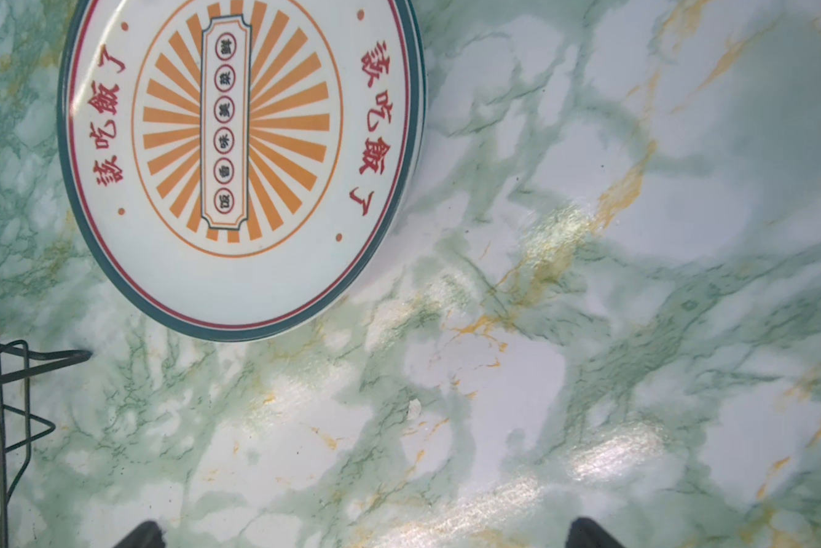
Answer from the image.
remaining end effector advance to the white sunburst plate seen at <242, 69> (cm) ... 14.7
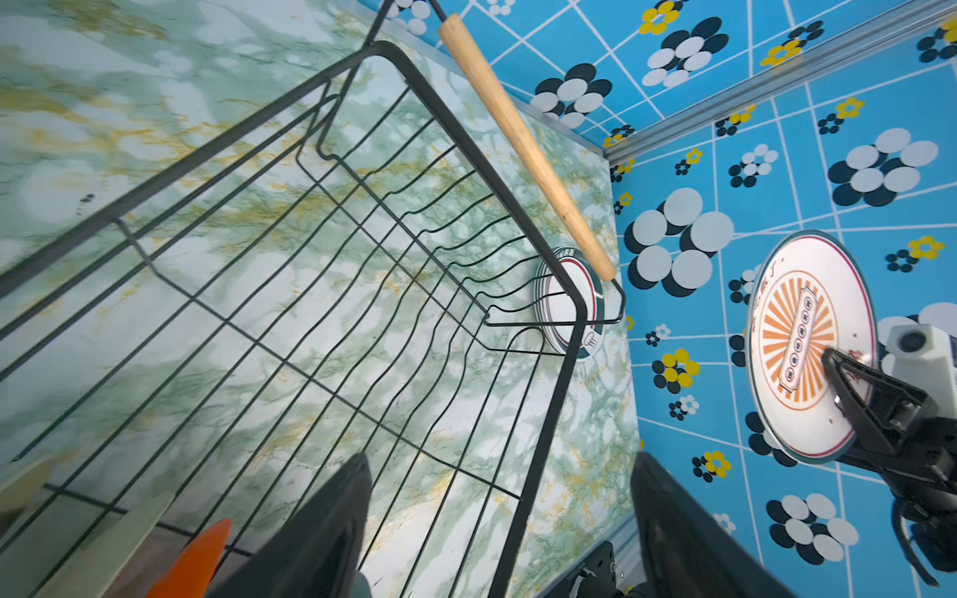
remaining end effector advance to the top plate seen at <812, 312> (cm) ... 18.1
